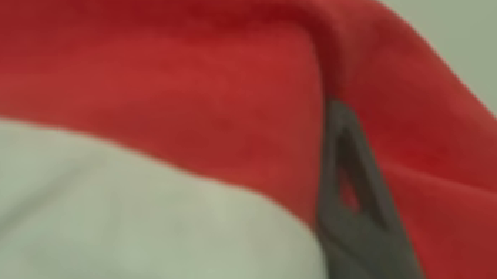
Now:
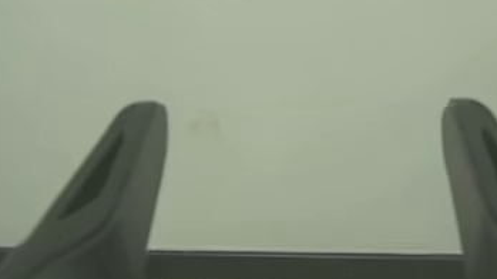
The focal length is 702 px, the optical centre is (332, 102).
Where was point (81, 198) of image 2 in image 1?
on the gripper
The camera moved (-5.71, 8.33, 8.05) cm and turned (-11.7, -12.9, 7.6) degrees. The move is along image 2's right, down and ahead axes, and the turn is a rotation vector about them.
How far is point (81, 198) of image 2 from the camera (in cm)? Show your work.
Same point in image 1: it moves with the camera, so can't triangulate
Depth by eye ≈ 9.1 cm
